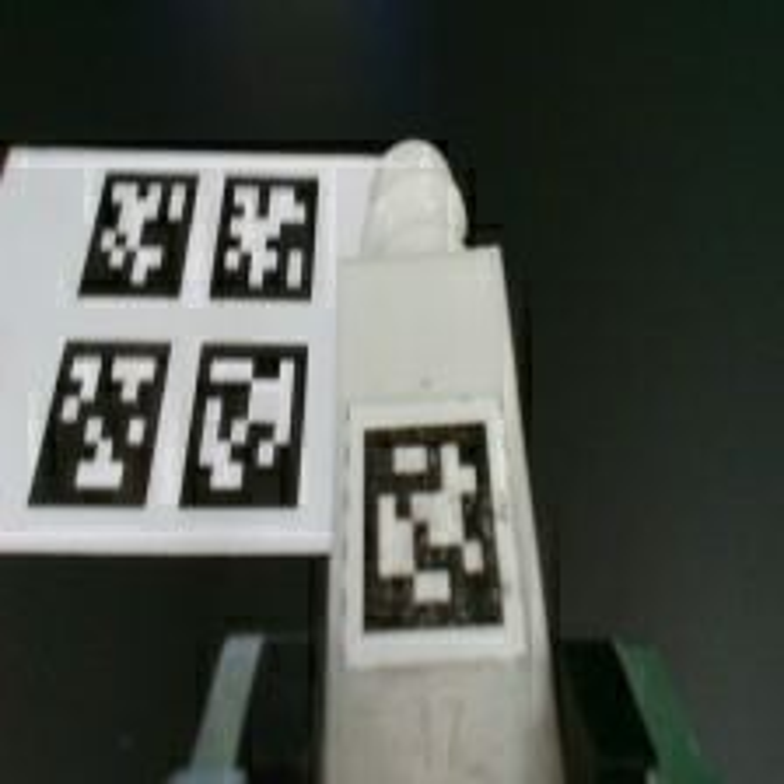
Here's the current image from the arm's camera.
Query: Measure the width of the black-and-white blocky tag @ (250,411) from the image.
1: 9 centimeters
2: 5 centimeters
3: 16 centimeters
Result: 2: 5 centimeters
